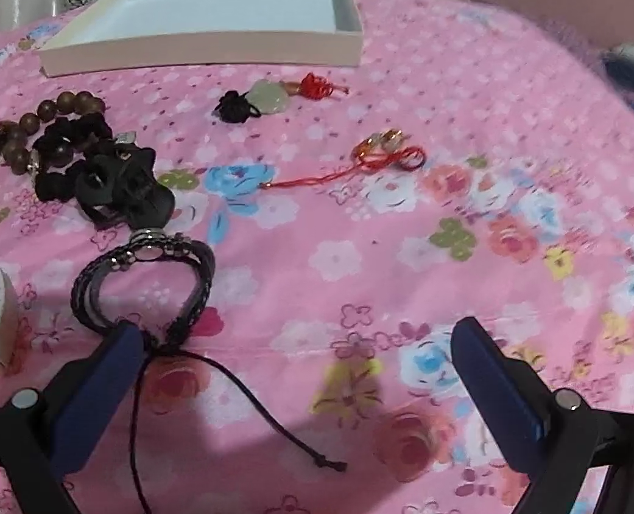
At what distance from the camera does the spot at (578, 125) appear? Answer in inches.

11.0 in

At what distance from the camera does the spot at (221, 461) appear? Answer in inches.

5.0 in

At what distance from the camera does the spot at (320, 175) appear? Answer in inches.

8.7 in

At what distance from the camera does the spot at (542, 323) appear? Answer in inches.

6.7 in

At what distance from the camera does the spot at (478, 247) appear? Answer in inches.

7.7 in

At what distance from the camera does the spot at (310, 441) appear? Answer in inches.

5.4 in

Estimate how far from the lens the spot at (40, 4) is. Answer in inches.

20.1 in

